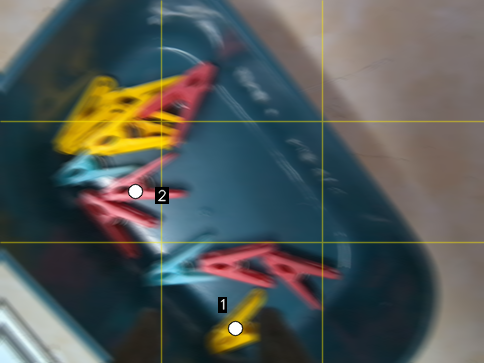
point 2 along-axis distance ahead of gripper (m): 0.103
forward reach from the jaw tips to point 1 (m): 0.071
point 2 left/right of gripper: left
